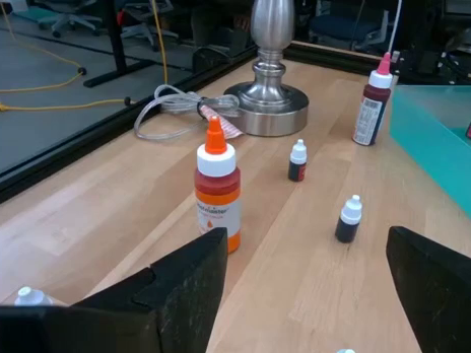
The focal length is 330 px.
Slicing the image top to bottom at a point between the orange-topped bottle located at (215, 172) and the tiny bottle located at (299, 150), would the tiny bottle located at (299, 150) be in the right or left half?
Right.
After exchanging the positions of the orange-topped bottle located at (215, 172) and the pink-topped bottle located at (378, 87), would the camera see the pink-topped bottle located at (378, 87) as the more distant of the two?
No.
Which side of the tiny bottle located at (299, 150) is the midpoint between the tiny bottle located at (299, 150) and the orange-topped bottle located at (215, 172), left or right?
Left.
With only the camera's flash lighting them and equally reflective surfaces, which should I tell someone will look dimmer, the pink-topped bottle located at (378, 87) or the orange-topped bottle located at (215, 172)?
The pink-topped bottle.
